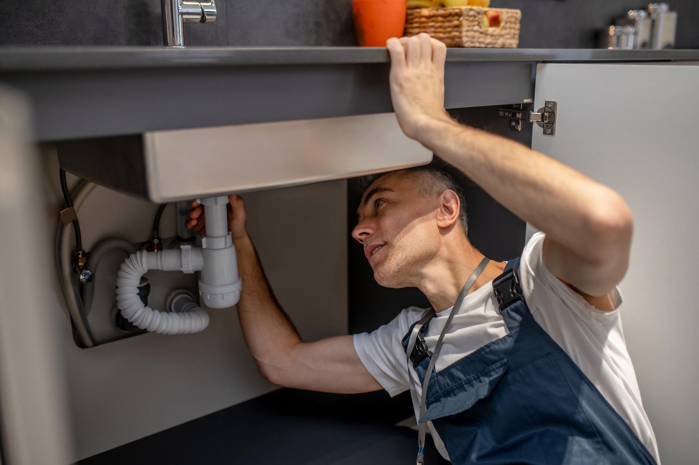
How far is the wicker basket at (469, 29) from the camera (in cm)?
124.0
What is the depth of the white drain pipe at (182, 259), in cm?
118.8
